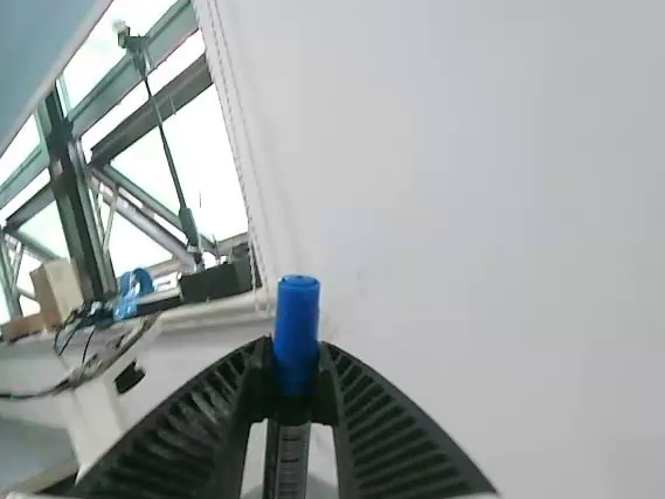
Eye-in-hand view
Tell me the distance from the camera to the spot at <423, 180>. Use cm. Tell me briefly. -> The camera is 53.5 cm from the spot at <423, 180>.
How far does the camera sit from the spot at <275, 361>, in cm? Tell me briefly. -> Around 12.4 cm.
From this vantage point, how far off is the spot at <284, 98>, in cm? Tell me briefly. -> Depth: 65.0 cm.
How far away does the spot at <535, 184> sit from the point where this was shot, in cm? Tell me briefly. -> 45.8 cm.
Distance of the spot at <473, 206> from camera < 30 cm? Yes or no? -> no
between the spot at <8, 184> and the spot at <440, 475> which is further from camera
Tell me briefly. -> The spot at <8, 184> sits farther back.
